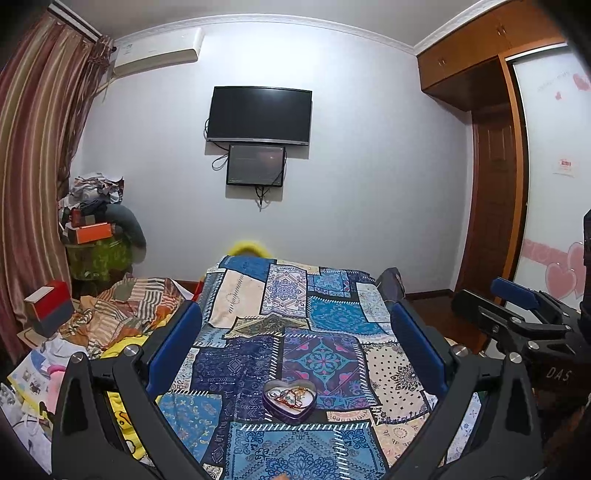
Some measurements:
Find the depth of the bed near [332, 317].
A. 0.79 m
B. 1.73 m
C. 3.79 m
-> A
What's the front-to-back distance from the purple heart-shaped tin near [289, 399] to point [134, 122], relative to the camera?
A. 0.57 m
B. 1.00 m
-> B
Is it more than 1 m from the camera to point [197, 207]?
A. No
B. Yes
-> B
Check: point [245, 184] nearer than 0.8 m to camera?
A. Yes
B. No
-> B
Along the optical axis, what's the offset from point [279, 48] to point [434, 242]?
A. 0.27 m
B. 0.53 m
-> B
The purple heart-shaped tin near [289, 399] from point [279, 48], distance?
A. 5.15 m
B. 3.28 m
C. 2.09 m
-> C
What is the distance between the camera and point [317, 246]?
A. 0.60 m
B. 1.02 m
C. 1.74 m
-> C
